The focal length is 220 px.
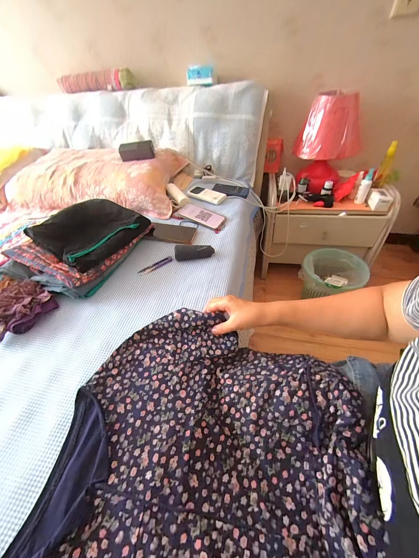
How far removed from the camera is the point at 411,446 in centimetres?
20.0

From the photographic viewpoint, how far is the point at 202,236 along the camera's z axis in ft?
2.318

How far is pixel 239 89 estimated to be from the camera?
0.857m

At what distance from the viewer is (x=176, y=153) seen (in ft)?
3.069

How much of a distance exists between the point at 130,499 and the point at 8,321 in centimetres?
41.2

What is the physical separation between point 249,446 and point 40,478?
30.8cm

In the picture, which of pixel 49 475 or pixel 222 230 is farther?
pixel 222 230

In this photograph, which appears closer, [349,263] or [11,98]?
[349,263]

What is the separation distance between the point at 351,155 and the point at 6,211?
1429 mm

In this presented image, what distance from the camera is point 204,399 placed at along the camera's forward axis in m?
0.378

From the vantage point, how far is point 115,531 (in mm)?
271

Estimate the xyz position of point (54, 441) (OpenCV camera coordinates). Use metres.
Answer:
(-0.243, 0.256, 0.344)

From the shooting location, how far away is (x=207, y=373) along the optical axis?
409mm

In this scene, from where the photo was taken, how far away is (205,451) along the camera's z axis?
33.4 centimetres

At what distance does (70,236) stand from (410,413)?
0.718 meters

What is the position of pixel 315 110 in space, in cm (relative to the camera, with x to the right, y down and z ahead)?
(40.6, -64.7, 84.0)

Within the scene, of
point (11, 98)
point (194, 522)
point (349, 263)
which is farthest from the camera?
point (11, 98)

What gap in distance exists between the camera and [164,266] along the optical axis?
61.4 cm

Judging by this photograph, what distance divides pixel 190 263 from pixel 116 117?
85.7cm

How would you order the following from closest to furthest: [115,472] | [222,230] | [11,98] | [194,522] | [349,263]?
[194,522], [115,472], [222,230], [349,263], [11,98]

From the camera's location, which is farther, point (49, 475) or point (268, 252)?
point (268, 252)

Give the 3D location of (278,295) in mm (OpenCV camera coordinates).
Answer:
(375, 92, 1190)

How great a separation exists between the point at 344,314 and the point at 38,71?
1.781 metres
